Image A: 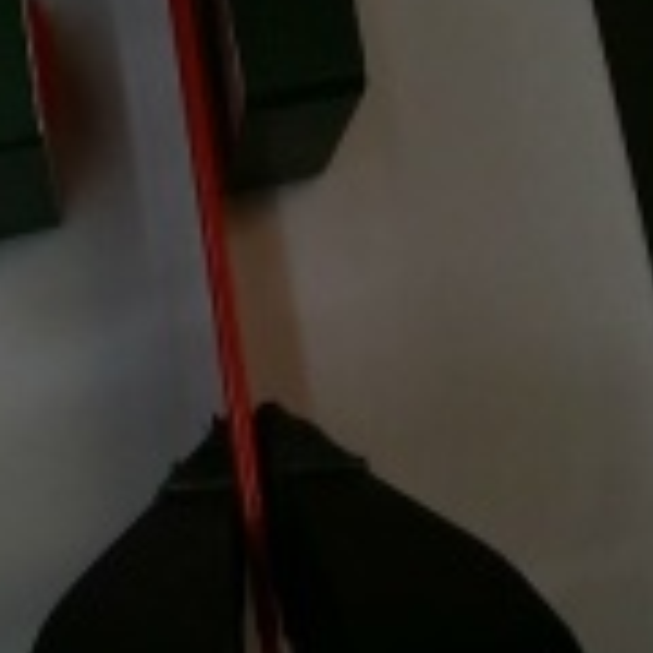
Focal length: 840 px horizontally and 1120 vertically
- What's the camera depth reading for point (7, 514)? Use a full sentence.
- From the lens, point (7, 514) is about 5.3 in away.
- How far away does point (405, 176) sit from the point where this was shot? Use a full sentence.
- The range from the camera to point (405, 176) is 6.1 in.
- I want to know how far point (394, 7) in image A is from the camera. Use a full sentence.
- The depth of point (394, 7) in image A is 6.3 in.
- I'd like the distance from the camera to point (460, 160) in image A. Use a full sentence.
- Point (460, 160) in image A is at a depth of 6.2 in.
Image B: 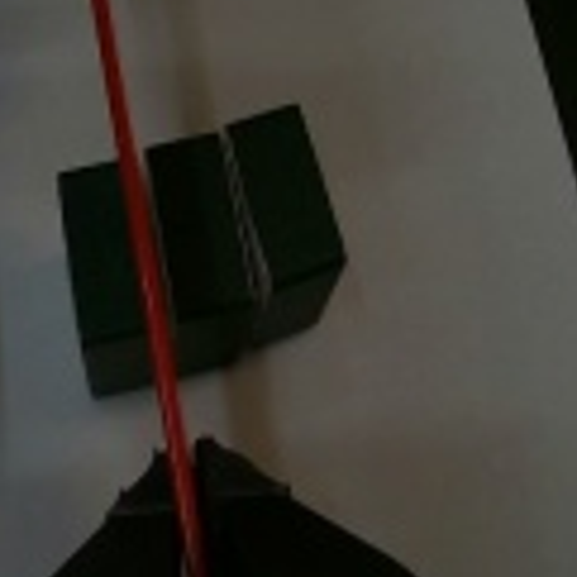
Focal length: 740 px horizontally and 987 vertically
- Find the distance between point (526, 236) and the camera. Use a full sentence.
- From the lens, point (526, 236) is about 8.6 in away.
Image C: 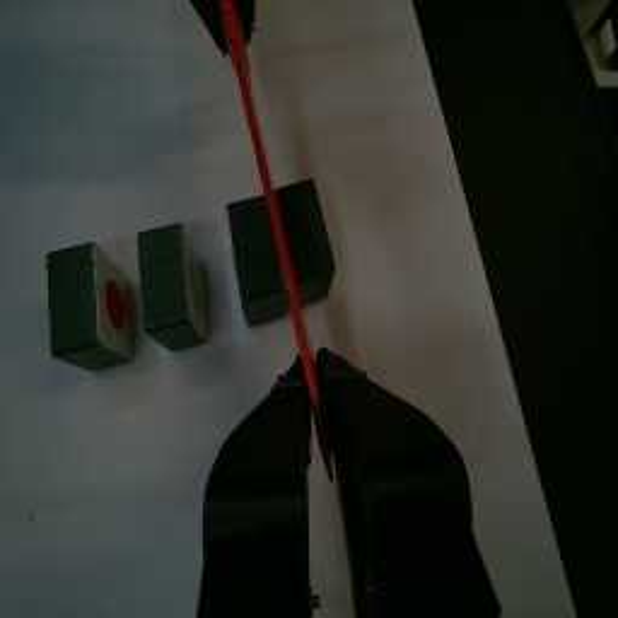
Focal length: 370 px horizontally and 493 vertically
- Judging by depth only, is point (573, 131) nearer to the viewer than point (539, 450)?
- No.
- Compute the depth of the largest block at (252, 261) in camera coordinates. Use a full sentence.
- Relative to the camera, the largest block at (252, 261) sits at a depth of 6.0 in.
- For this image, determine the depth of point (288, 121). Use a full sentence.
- By my estimate, point (288, 121) is 8.2 in from the camera.
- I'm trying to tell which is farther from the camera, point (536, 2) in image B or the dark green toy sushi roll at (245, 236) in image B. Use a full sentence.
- Given point (536, 2) in image B and the dark green toy sushi roll at (245, 236) in image B, the farther one from the lens is point (536, 2) in image B.
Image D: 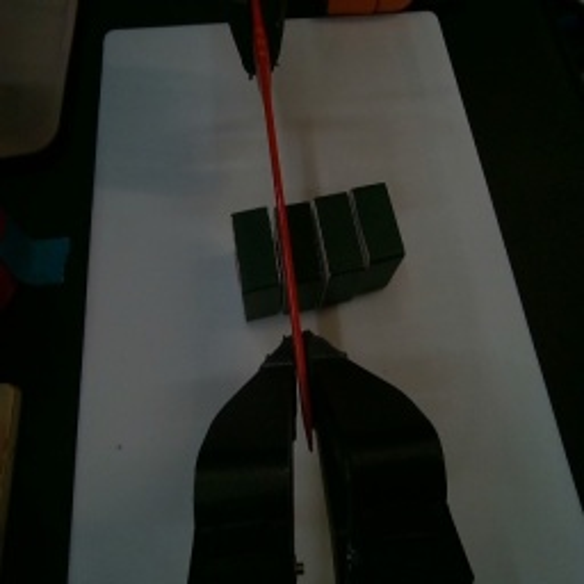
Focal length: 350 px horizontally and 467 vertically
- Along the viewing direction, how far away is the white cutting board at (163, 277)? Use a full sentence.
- The white cutting board at (163, 277) has a depth from the camera of 8.2 in.
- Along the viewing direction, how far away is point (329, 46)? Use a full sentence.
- The depth of point (329, 46) is 10.7 in.
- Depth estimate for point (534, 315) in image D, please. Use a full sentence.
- The depth of point (534, 315) in image D is 7.9 in.
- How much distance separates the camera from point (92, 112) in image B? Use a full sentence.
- From the lens, point (92, 112) in image B is about 8.4 in away.
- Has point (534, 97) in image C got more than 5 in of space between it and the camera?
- Yes.
